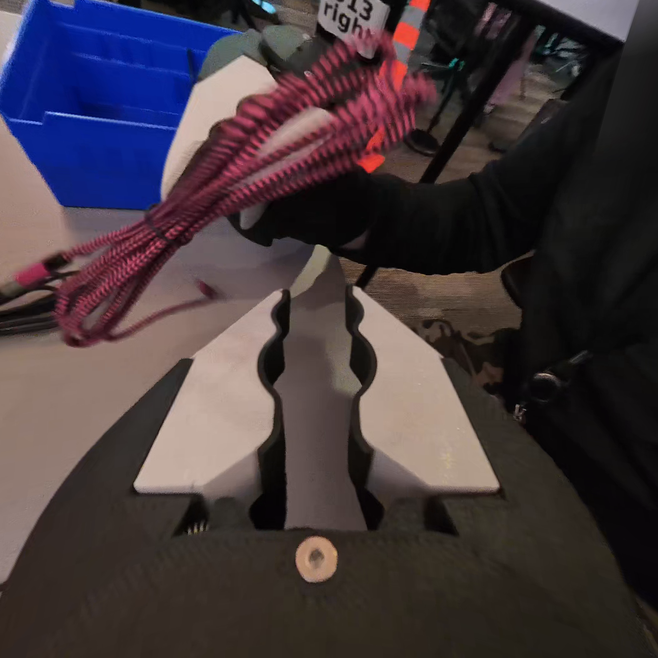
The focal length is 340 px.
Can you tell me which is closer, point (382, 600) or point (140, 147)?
point (382, 600)

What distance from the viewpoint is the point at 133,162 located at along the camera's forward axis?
30.0 cm

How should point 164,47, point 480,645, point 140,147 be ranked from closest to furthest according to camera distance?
point 480,645
point 140,147
point 164,47

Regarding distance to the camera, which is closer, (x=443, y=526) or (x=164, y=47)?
(x=443, y=526)

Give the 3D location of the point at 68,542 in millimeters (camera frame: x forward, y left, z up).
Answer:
(54, 43, -35)

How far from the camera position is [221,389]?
0.272 ft

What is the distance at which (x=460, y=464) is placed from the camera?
2.66 inches

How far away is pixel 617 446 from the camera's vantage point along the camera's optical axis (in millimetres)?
270

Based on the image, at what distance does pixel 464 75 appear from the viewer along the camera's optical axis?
2.310 metres

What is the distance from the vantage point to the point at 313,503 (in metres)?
0.265

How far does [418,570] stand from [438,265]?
0.391 meters

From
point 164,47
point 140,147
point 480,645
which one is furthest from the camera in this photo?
point 164,47

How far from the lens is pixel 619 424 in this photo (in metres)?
0.263

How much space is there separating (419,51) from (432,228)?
3465 mm

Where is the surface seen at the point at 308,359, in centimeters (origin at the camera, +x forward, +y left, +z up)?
(32.6, 2.1, -3.0)

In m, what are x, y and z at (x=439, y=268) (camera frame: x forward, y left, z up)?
(0.412, -0.134, 0.073)

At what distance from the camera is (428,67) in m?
2.440

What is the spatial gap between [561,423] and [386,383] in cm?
28.9

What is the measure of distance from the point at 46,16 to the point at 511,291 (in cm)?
58.1

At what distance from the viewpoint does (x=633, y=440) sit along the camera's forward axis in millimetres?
256

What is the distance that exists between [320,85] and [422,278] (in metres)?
1.452

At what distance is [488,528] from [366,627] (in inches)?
1.05

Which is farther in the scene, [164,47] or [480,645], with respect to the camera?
[164,47]
